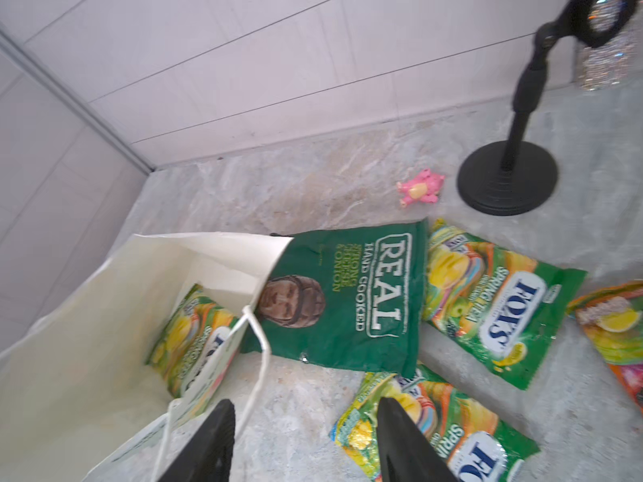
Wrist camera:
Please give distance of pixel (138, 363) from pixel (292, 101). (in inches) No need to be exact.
20 in.
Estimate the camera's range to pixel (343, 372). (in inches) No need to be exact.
14 in.
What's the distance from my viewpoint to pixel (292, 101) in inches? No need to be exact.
22 in.
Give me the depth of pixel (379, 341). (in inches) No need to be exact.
13 in.
